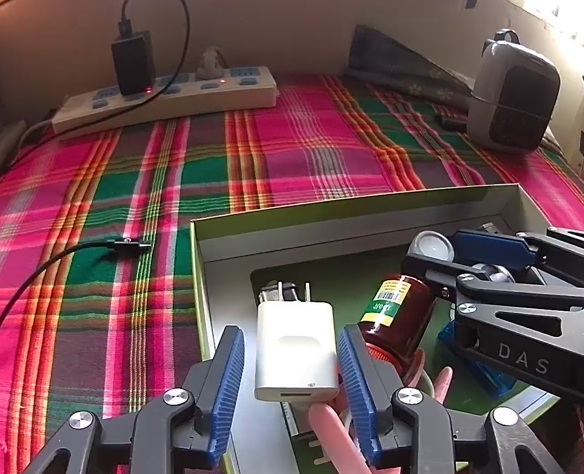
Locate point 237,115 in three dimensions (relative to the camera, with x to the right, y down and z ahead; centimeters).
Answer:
(-5.5, -12.6, 31.5)

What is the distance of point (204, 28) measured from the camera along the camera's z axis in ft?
1.118

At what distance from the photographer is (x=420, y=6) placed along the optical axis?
1.148ft

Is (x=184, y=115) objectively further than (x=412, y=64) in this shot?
No

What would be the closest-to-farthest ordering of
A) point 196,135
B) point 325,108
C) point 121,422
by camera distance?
point 121,422 < point 196,135 < point 325,108

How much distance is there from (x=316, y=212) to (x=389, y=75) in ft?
1.089

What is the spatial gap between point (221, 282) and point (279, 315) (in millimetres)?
57

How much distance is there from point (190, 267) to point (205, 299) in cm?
3.5

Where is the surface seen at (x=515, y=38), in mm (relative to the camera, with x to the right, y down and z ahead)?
(267, -243, 265)

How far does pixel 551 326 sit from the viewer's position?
0.082 m

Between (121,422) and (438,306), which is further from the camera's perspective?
(438,306)

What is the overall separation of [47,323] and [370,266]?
20.0 cm

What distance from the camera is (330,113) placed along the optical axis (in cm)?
33.3

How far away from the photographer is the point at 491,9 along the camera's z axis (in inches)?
13.66

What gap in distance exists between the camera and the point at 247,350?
15.1 cm

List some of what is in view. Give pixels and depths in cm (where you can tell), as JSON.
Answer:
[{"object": "black cable", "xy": [11, 303]}, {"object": "pink strap", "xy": [337, 440], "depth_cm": 10.3}, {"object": "shallow green-rimmed box", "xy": [342, 214], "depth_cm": 18.4}, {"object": "power strip", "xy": [167, 102], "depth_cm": 29.8}, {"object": "white charger", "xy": [296, 353], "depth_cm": 11.9}, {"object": "dark red bottle", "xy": [396, 316], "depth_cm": 13.4}]

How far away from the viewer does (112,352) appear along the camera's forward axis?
0.143 metres

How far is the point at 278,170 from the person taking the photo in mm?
248
